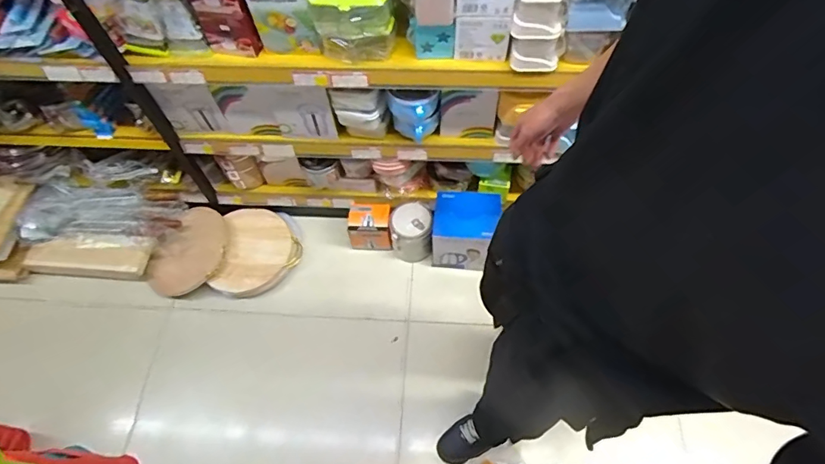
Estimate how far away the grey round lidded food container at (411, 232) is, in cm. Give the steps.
Edges: (410, 202), (410, 263)
Actual span ≈ 20.1 cm
Span in pixels = 263 - 202 = 61 px
Focal length ≈ 470 px
Depth = focal length · actual span / span in pixels = 470 · 20.1 / 61 = 154.9 cm
